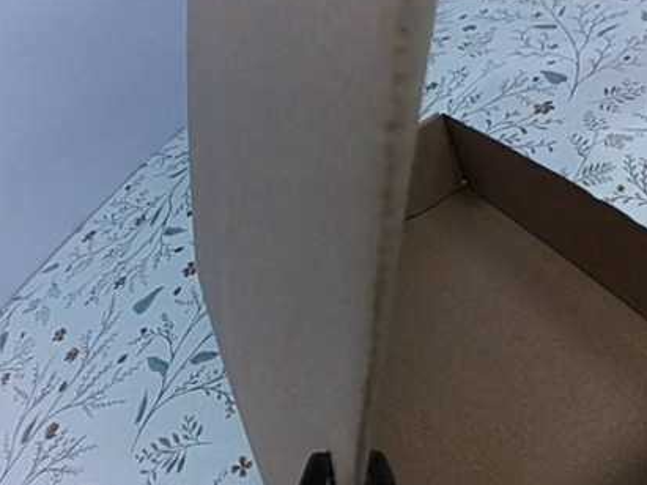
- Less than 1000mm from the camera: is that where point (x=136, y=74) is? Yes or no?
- yes
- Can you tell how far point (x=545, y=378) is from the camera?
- roughly 241mm
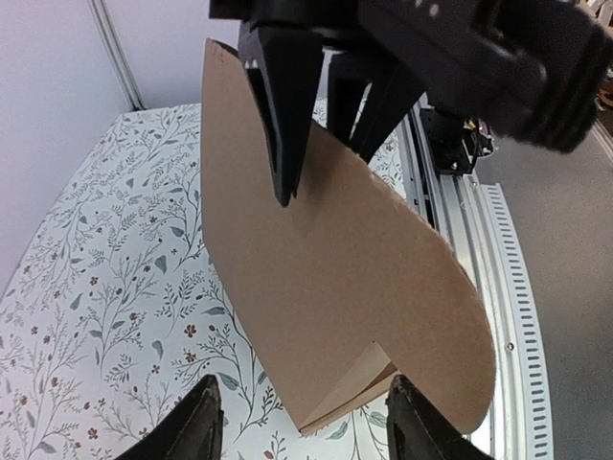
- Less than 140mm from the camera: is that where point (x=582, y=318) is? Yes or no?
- no
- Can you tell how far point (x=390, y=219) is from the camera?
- roughly 115mm
